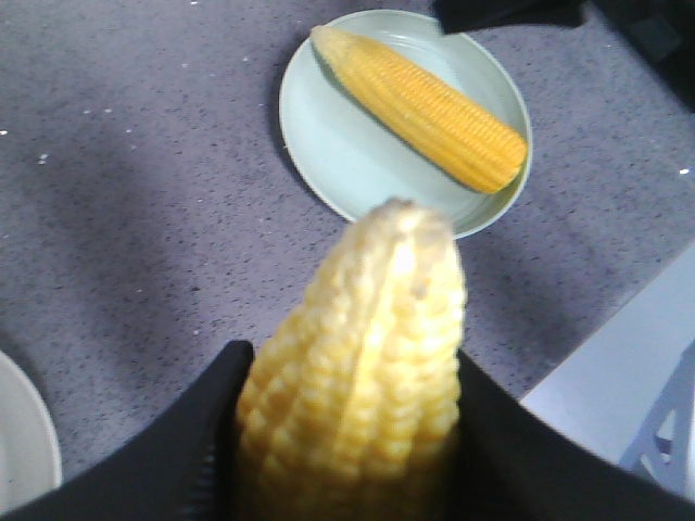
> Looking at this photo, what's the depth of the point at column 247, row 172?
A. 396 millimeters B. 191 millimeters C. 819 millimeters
A. 396 millimeters
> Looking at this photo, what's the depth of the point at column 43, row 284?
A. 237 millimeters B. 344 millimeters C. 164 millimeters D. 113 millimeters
B. 344 millimeters
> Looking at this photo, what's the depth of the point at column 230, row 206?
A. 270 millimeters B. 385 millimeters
B. 385 millimeters
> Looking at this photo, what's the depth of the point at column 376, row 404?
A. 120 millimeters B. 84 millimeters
B. 84 millimeters
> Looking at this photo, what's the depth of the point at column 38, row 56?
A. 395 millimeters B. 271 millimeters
A. 395 millimeters
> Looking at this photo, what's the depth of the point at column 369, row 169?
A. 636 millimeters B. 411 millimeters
B. 411 millimeters
